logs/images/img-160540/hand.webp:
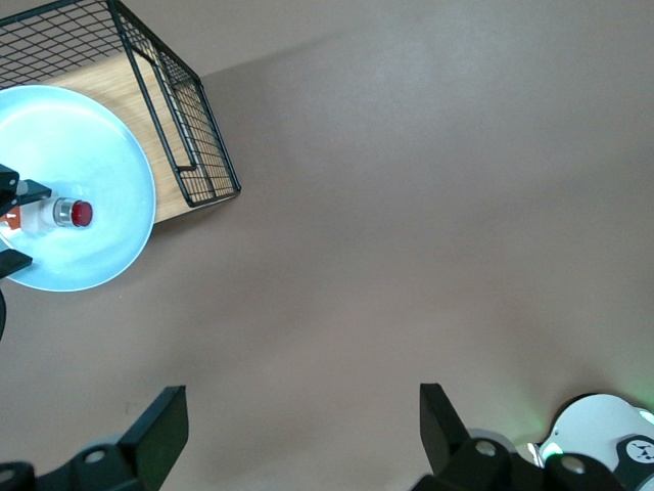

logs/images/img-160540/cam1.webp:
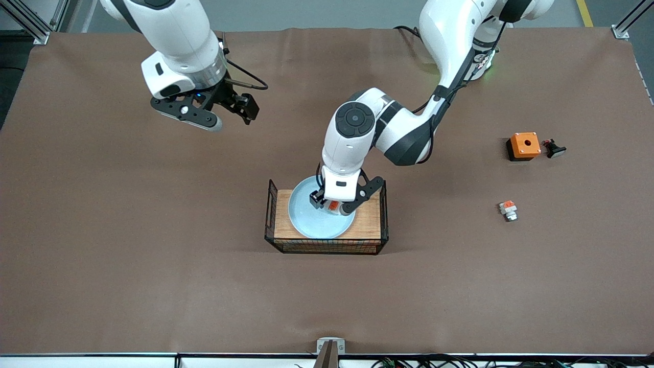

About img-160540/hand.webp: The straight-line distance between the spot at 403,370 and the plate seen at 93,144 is 496 millimeters.
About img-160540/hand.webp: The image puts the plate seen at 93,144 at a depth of 355 millimeters.
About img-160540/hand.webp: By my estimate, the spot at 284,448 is 616 millimeters from the camera.
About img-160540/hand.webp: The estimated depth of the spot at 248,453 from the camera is 615 millimeters.
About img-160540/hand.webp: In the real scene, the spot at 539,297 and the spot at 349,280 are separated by 291 millimeters, point to point.
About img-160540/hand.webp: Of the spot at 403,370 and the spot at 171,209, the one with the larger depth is the spot at 403,370.
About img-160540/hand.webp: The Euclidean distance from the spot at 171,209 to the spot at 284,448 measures 433 millimeters.
